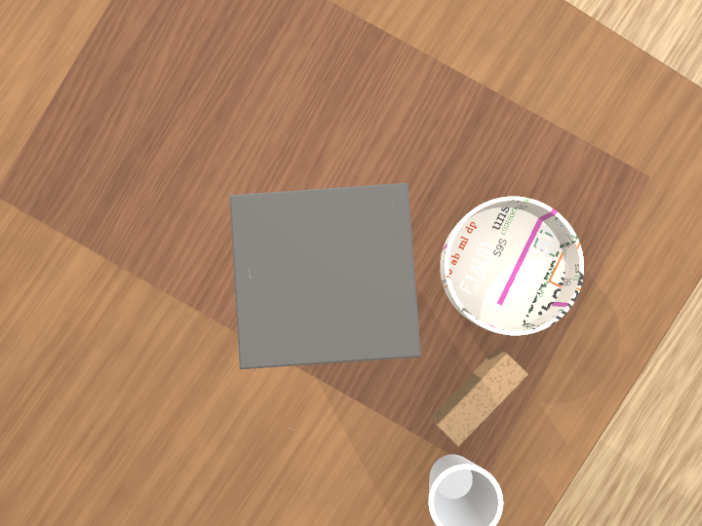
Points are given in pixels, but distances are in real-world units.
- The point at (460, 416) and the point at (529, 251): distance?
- About 12.9 centimetres.
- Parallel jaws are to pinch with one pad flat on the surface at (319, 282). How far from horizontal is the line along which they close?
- About 90°.
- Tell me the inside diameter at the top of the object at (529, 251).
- About 9.0 centimetres.
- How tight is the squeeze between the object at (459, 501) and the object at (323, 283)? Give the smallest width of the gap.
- About 9.5 centimetres.
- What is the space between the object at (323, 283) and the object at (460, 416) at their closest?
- About 6.7 centimetres.
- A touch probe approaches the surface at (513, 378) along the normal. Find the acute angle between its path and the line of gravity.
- About 0°.
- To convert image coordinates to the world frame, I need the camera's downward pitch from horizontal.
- About 87°.
